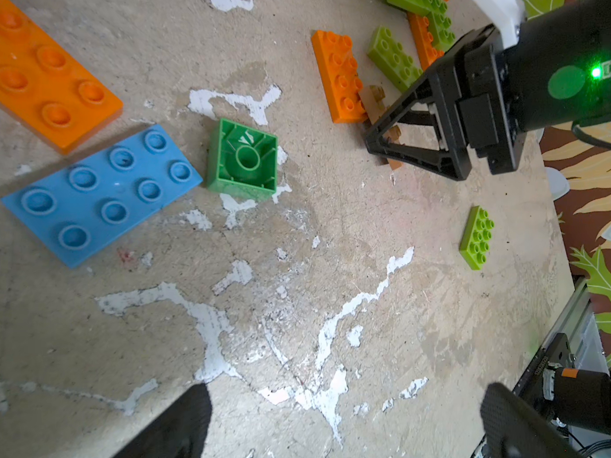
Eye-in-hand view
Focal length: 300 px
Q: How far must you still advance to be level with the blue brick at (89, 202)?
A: 5.3 centimeters
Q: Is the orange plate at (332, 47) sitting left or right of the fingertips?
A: left
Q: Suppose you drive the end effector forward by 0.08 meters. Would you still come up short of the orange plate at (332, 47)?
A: yes
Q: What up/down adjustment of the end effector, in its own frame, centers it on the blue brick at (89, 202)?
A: 4.3 centimeters up
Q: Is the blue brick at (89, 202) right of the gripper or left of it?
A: left
